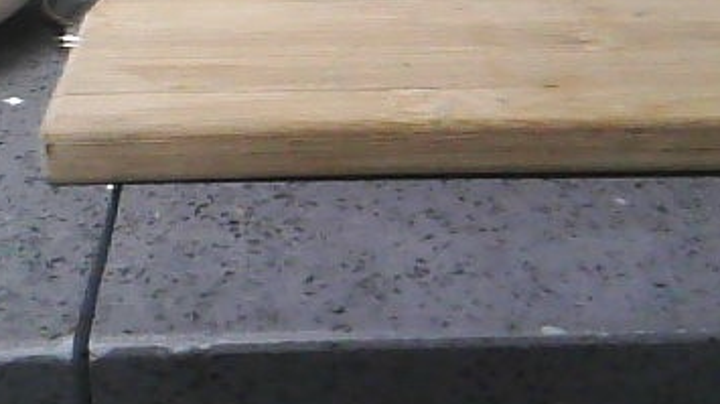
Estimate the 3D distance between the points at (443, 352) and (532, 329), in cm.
1.9
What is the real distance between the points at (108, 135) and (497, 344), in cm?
10.8
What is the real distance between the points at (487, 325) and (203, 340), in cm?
6.0
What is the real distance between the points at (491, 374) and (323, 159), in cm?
7.1
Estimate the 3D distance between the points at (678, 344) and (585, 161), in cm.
6.1
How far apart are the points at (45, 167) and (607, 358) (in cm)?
14.2
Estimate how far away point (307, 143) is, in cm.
25.7
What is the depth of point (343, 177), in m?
0.260
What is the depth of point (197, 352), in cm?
20.6
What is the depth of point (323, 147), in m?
0.257
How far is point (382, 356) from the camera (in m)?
0.208
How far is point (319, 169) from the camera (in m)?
0.260
